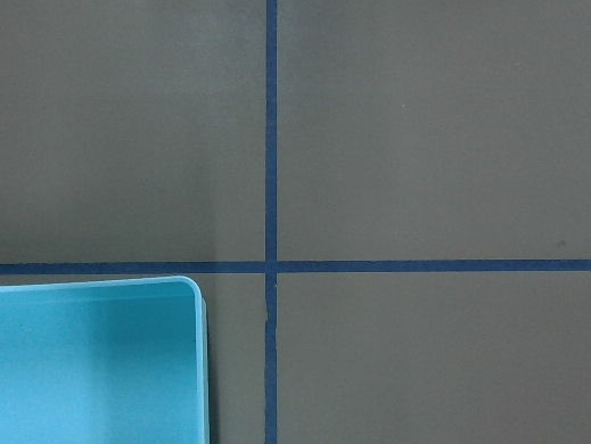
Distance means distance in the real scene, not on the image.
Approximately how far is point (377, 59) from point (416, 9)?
0.066m

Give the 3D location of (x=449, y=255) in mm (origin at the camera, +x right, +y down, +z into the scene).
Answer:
(139, 30, 480)

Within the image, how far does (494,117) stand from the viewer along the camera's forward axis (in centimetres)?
50.2

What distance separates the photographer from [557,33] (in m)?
0.519

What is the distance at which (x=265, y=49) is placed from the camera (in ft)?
1.646

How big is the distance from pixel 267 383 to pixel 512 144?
316mm

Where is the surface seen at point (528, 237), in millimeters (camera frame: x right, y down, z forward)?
(213, 14, 486)

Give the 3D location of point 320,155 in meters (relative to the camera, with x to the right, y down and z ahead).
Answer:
(0.023, -0.062, 0.489)

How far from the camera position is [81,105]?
0.484m

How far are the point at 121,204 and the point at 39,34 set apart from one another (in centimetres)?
18.5

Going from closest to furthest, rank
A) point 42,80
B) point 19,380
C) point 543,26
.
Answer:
point 19,380 → point 42,80 → point 543,26

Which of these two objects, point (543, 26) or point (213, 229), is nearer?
point (213, 229)

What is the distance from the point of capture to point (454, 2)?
518 millimetres

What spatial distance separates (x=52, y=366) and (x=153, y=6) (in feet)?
1.126

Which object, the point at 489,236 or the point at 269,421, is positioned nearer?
the point at 269,421

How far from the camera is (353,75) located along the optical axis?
50.2 centimetres

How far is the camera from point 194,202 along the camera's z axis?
476mm

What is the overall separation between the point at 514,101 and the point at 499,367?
0.247 metres

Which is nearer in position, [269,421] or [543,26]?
[269,421]

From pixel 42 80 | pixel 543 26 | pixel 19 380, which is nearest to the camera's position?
pixel 19 380

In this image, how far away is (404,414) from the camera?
0.458m

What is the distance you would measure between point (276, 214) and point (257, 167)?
0.047 meters

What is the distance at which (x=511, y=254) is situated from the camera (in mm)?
483
